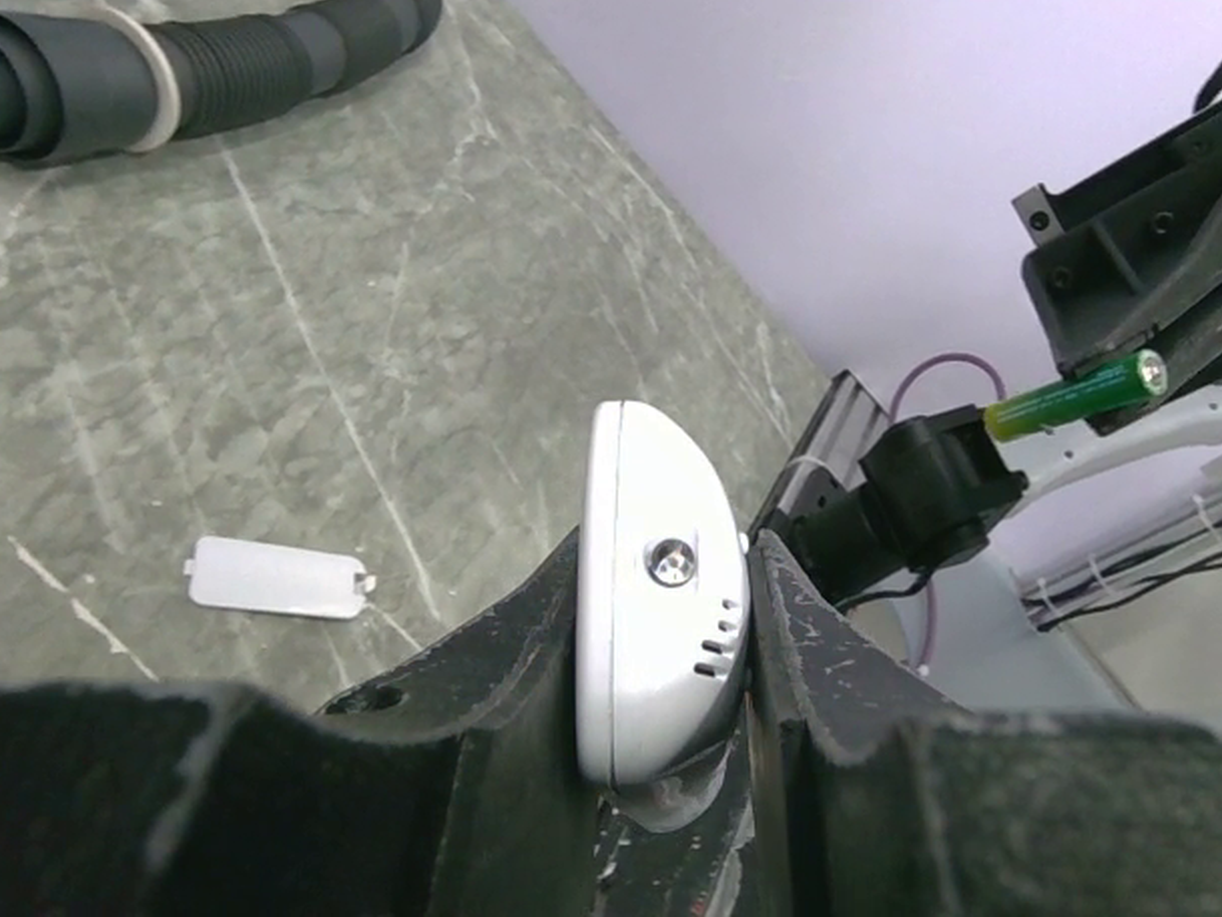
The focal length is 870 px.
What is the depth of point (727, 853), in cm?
40.5
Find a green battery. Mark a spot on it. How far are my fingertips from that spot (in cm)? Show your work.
Where the fingertips would meet: at (686, 542), depth ≈ 14.9 cm
Green battery: at (1128, 380), depth ≈ 18.6 cm
Ahead = object depth - fingertip depth = 18.6 - 14.9 = 3.7 cm
Right of the fingertips ≈ 9.4 cm
Down from the fingertips ≈ -3.1 cm
Total distance = sqrt(ahead^2 + right^2 + down^2) = sqrt(3.7^2 + 9.4^2 + (-3.1)^2) = 10.6 cm
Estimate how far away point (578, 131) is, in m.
0.714
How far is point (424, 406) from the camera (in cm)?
42.7
